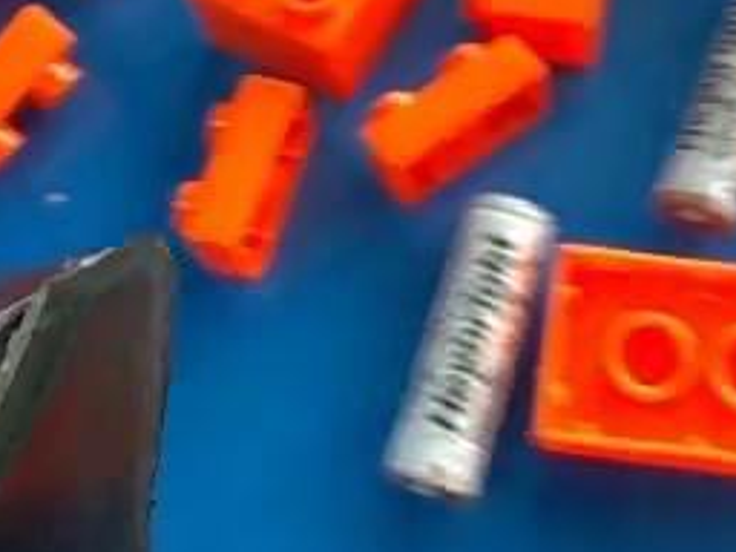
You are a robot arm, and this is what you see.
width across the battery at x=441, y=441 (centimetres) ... 1.3
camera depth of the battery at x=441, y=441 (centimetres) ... 15.8
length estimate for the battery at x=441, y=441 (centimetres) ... 4.5
